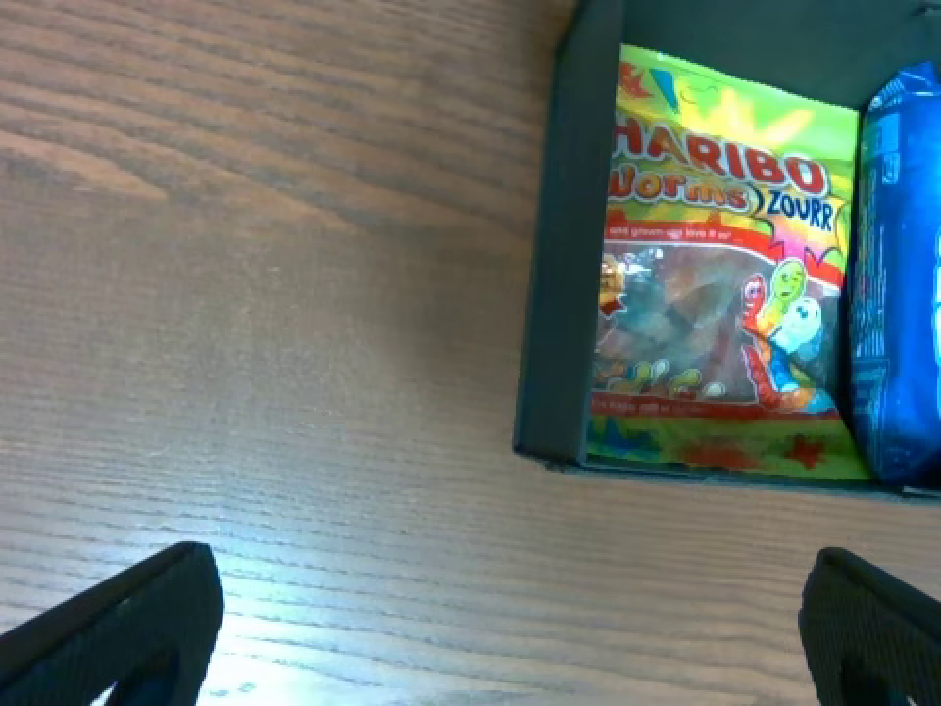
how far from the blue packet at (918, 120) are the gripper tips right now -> 27.9 cm
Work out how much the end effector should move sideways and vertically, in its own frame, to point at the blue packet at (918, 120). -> right by 17.5 cm / up by 4.3 cm
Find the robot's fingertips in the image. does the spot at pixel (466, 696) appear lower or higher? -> lower
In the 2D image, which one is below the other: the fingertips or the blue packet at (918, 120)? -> the fingertips
